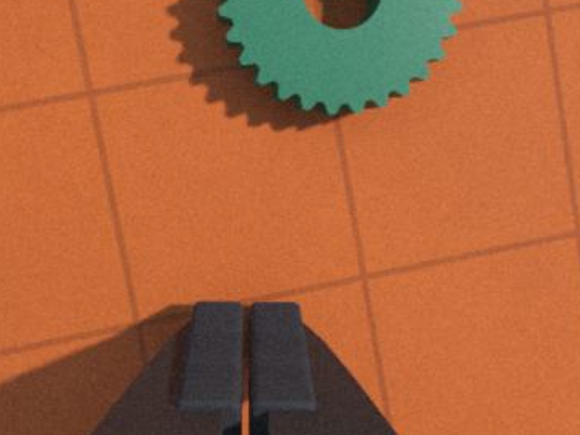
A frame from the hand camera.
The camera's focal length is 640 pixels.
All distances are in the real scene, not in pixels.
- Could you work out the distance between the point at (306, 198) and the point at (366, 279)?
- Looks like 0.7 inches.
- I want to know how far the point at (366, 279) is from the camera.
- Maybe 4.4 inches.
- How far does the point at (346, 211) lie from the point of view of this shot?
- The point at (346, 211) sits about 4.3 inches away.
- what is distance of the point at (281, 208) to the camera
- Maybe 4.2 inches.
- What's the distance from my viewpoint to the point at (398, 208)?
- Roughly 4.3 inches.
